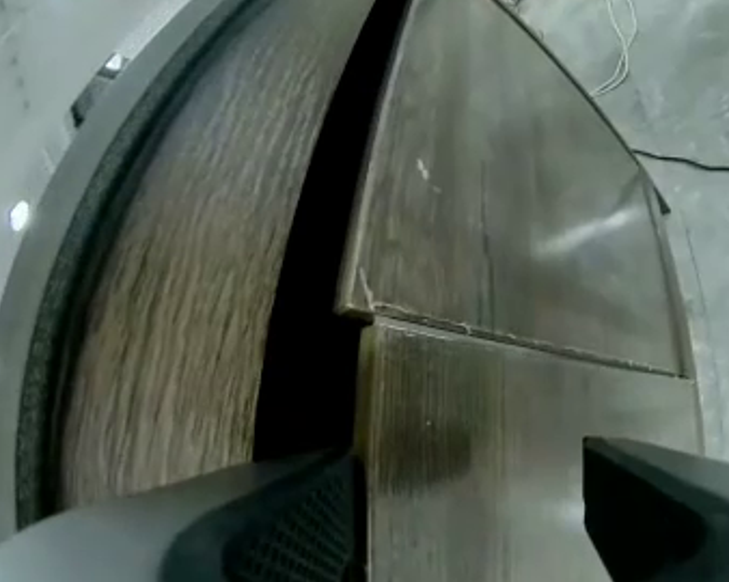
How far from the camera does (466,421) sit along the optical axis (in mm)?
120

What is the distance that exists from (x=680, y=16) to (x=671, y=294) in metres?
0.903

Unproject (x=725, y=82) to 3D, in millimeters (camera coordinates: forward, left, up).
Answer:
(369, -779, 504)

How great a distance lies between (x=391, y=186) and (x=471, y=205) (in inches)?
1.99

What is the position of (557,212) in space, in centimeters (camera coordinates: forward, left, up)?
(21.5, -14.4, 6.2)

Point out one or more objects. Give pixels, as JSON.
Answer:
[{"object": "cabinet door", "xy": [484, 580]}]

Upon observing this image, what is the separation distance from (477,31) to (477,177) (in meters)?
0.176

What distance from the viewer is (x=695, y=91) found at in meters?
0.443

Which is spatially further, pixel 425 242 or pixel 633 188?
pixel 633 188

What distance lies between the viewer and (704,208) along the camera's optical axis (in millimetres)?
421

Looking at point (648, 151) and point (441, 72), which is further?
point (648, 151)

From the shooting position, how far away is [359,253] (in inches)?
5.00

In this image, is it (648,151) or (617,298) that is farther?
(648,151)

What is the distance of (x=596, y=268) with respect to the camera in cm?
23.0

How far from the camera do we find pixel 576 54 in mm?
812

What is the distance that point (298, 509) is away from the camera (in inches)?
2.35

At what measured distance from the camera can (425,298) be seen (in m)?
0.136

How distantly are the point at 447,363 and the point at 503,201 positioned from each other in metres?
0.114
